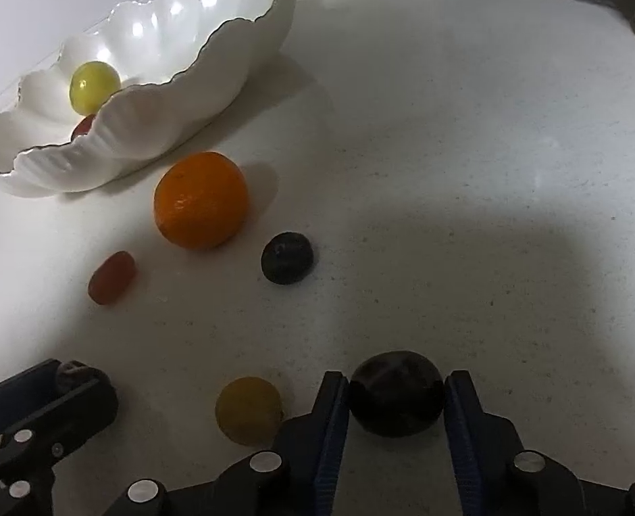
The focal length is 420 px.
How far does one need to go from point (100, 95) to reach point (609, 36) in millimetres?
410

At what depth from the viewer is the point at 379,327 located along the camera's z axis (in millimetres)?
148

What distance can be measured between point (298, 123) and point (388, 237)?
0.104m

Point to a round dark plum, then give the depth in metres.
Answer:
[397, 393], 0.109 metres

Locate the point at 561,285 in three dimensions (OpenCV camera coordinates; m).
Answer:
(0.090, 0.010, 0.136)

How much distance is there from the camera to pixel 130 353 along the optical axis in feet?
0.567

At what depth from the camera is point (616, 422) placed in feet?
0.335

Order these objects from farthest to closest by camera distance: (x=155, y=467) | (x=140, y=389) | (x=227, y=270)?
(x=227, y=270)
(x=140, y=389)
(x=155, y=467)

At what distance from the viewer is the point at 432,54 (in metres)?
0.252

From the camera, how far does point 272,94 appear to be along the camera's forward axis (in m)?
0.265

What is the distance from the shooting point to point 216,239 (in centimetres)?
18.2

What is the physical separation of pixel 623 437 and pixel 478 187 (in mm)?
120

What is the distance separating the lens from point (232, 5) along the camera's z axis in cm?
32.3

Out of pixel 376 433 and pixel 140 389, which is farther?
pixel 140 389

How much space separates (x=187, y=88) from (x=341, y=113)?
0.293 feet

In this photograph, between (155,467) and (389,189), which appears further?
(389,189)

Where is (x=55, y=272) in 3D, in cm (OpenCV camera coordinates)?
(-16.7, 0.8, 22.4)

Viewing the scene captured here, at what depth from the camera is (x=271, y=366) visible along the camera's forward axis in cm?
15.1
